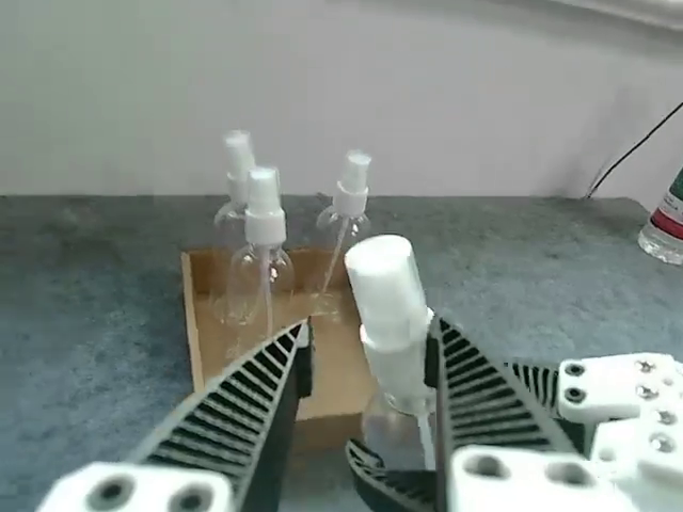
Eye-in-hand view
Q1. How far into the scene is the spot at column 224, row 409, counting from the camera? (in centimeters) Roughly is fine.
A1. approx. 9 cm

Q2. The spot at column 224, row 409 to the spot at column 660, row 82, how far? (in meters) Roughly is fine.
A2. approx. 0.69 m

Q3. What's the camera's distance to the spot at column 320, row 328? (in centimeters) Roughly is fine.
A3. approx. 37 cm

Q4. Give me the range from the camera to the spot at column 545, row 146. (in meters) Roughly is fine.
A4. approx. 0.60 m

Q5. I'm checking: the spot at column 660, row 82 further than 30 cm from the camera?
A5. yes

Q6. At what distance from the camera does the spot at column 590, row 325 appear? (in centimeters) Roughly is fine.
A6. approx. 43 cm

